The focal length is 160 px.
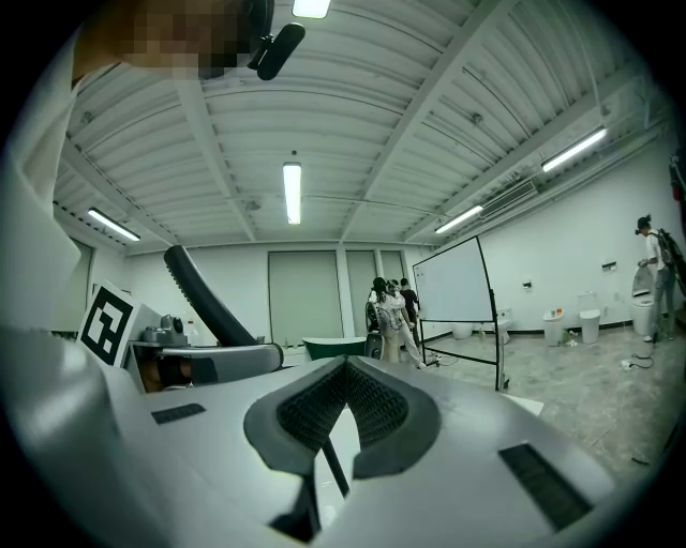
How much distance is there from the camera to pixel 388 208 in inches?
151.09

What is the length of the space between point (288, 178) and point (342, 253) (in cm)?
305.0

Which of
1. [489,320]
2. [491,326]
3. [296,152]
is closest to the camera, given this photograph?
[489,320]

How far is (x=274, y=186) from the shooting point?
291.6 centimetres

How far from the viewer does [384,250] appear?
5.467m

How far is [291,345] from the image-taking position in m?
4.204

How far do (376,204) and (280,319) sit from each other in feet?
13.019

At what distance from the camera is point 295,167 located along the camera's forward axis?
2.102 metres

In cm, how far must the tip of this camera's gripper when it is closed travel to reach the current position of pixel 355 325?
486.5

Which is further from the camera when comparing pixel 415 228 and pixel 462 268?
pixel 415 228

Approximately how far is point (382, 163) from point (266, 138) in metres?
1.940

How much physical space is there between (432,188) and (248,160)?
151.73 inches

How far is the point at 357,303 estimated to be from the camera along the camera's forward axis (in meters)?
4.882

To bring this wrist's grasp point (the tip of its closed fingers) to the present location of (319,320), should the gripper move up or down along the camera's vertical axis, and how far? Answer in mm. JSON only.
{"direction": "down", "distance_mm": 1323}

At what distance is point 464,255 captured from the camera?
2067 millimetres

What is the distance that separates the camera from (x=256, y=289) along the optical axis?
4241 mm

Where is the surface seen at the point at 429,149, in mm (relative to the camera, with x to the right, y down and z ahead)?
(1516, -2209, 2270)

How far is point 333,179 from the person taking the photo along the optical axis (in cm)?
295.6

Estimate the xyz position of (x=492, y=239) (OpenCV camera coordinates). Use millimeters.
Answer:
(4459, -1021, 3809)

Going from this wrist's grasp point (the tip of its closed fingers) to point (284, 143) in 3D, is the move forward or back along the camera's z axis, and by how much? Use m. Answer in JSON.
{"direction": "forward", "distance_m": 1.974}

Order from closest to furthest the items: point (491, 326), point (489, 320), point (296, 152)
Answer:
point (489, 320)
point (296, 152)
point (491, 326)

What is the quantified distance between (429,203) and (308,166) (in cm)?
311.6

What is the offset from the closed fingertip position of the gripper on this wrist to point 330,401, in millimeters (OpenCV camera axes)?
(-1, 25, -24)

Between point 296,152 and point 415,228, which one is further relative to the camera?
point 415,228

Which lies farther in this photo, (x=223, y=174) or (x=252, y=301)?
(x=252, y=301)

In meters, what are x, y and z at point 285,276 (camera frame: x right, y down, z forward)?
(-1.715, 0.106, 4.600)

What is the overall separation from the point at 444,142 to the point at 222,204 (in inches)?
185.02
